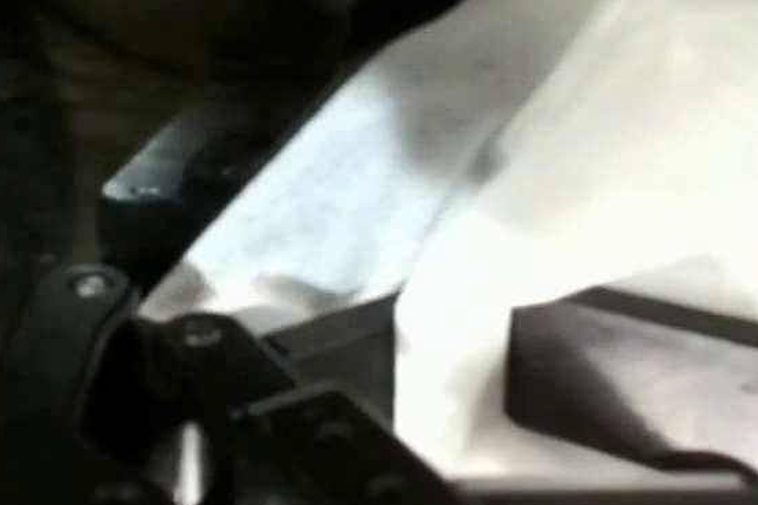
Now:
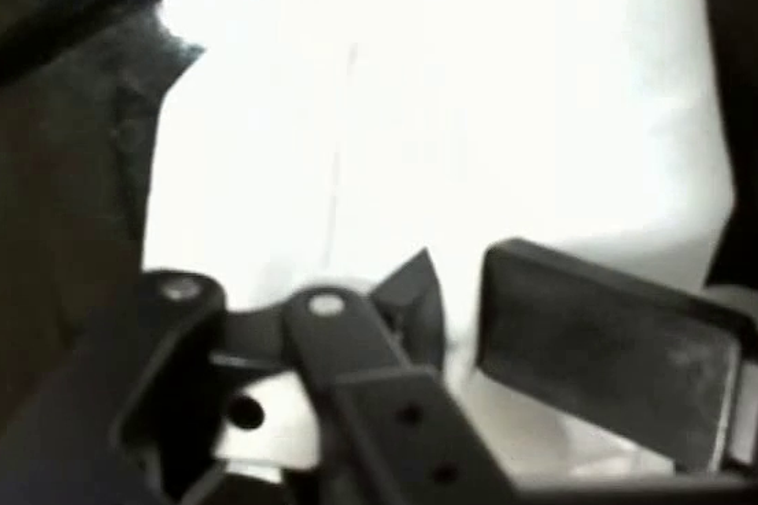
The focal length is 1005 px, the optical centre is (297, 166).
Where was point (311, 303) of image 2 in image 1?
moved
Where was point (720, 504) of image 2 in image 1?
on the gripper
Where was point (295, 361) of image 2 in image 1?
on the gripper
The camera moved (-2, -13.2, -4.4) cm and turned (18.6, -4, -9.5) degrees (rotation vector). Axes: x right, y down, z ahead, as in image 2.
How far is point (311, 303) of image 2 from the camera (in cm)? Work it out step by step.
Match in image 1: it moved, so can't triangulate
Depth ≈ 12.6 cm
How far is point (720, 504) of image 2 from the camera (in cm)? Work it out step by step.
Match in image 1: it moves with the camera, so can't triangulate
Depth ≈ 9.0 cm
